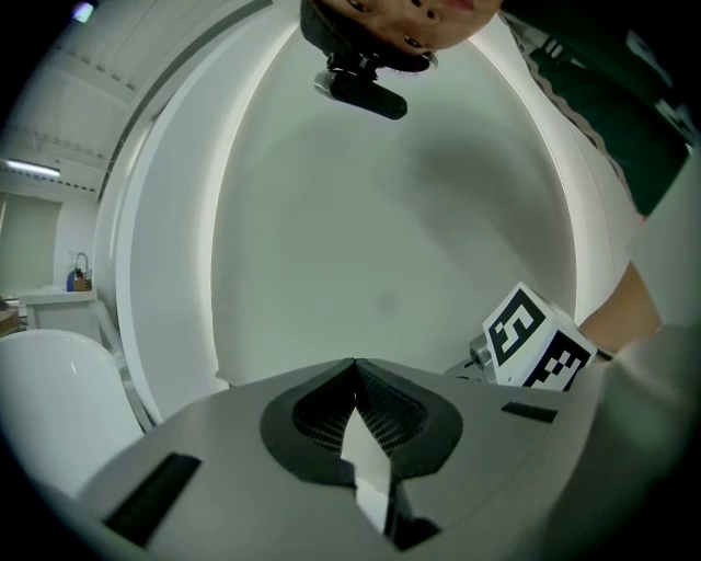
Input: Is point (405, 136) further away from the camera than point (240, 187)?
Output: no
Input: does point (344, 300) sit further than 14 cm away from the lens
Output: yes
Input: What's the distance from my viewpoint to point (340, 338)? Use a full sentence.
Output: Point (340, 338) lies at roughly 25.1 cm from the camera.
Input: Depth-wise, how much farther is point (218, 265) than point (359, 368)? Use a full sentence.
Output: Along the optical axis, point (218, 265) lies beyond point (359, 368) by 20.7 cm.
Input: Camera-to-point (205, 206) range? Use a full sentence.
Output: In camera coordinates, point (205, 206) has a depth of 28.4 cm.
